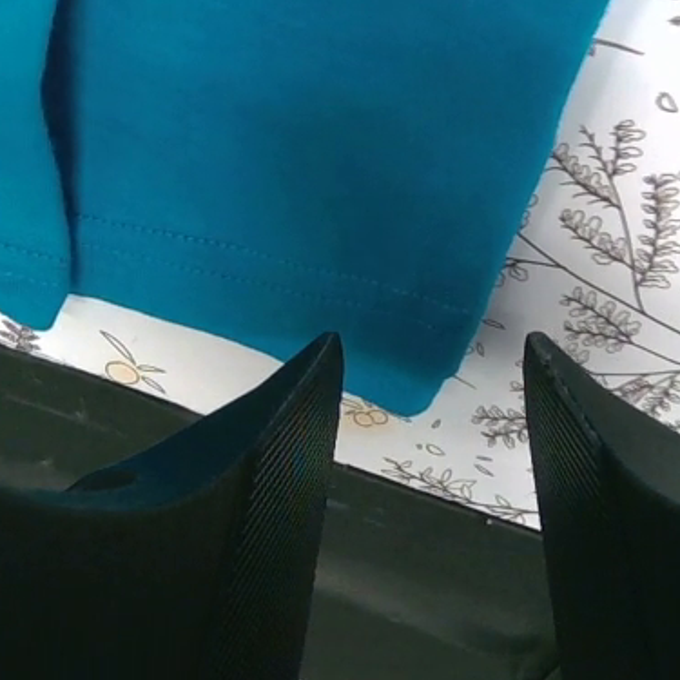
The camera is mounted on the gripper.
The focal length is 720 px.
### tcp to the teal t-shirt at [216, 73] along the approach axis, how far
3.0 centimeters

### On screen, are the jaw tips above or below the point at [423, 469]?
above

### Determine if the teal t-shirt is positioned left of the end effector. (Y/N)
Y

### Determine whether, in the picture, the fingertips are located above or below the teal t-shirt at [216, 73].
below

